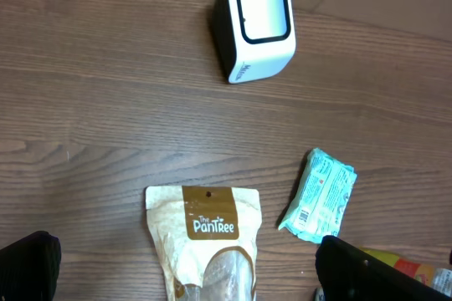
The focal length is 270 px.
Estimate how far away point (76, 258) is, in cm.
30.4
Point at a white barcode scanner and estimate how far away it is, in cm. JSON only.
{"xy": [253, 26], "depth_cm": 32.9}
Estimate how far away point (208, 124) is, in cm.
37.1
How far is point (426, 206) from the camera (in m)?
0.437
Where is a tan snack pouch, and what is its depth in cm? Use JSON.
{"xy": [204, 218], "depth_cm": 31.6}
